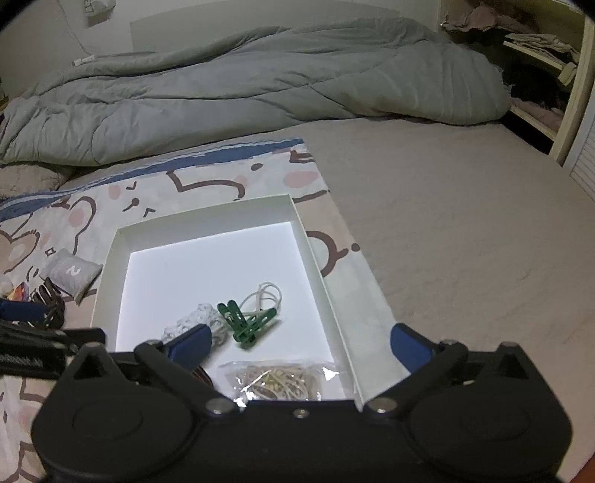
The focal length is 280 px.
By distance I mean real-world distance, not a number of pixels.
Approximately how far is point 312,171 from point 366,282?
0.245 m

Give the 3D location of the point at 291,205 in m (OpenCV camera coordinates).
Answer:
(-0.017, -0.072, 0.379)

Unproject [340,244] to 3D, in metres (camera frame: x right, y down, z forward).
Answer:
(0.049, -0.017, 0.362)

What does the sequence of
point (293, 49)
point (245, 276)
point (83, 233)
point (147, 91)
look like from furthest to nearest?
point (293, 49) > point (147, 91) > point (83, 233) > point (245, 276)

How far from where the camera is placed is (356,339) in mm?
279

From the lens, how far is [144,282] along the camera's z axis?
34.1cm

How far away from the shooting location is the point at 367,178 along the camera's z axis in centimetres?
51.8

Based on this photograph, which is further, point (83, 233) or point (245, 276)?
point (83, 233)

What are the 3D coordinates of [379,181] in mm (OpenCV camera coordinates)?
(147, -147, 510)

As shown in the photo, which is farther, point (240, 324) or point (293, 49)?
point (293, 49)

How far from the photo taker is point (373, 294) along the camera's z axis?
30.7 cm

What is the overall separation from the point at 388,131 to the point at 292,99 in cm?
27.1

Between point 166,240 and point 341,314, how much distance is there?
27.7 centimetres

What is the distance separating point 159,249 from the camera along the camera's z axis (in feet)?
1.250

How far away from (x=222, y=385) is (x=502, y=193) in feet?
2.132

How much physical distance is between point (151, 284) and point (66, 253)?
0.224m

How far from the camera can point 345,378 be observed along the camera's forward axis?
246mm

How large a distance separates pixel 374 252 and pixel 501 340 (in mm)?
225

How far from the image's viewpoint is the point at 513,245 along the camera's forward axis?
395 mm

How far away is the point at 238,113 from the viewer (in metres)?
0.617

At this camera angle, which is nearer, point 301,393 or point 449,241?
point 301,393

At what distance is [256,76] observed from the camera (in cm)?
60.5

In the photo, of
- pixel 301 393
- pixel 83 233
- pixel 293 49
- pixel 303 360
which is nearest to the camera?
pixel 301 393
